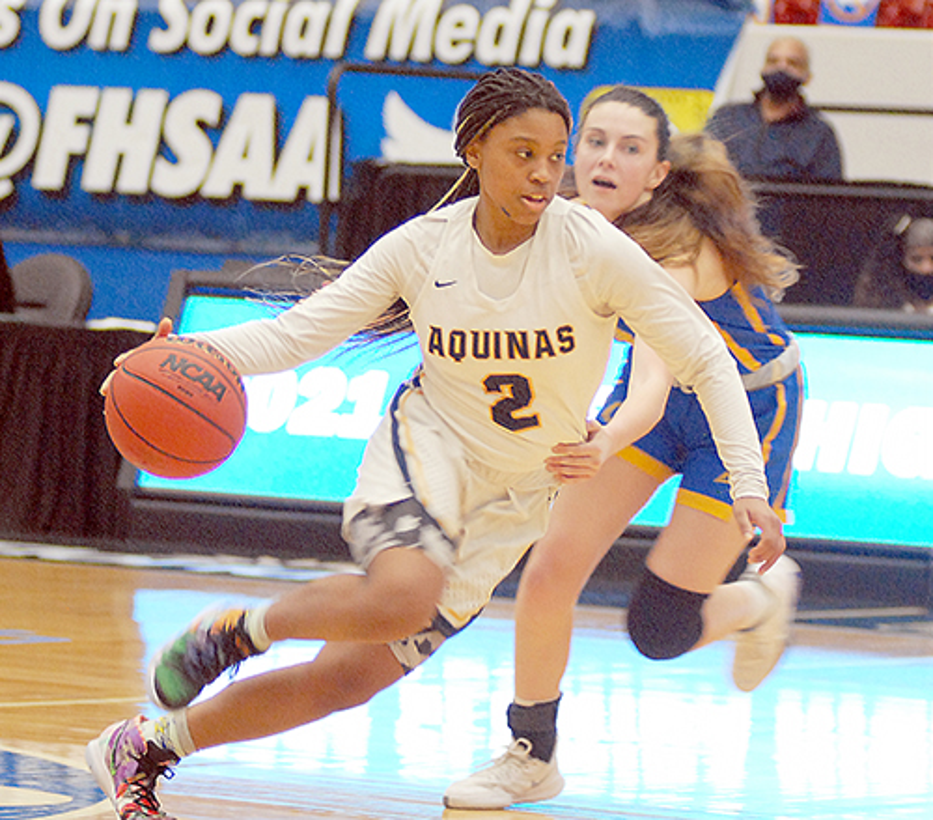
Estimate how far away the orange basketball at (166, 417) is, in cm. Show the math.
Edges: (103, 410), (247, 410)
True size ≈ 27.8 cm
Size in the image = 247 - 103 = 144 px
Focal length ≈ 3030 px
Distance = focal length * true size / size in the image = 3030 * 27.8 / 144 = 585.0 cm
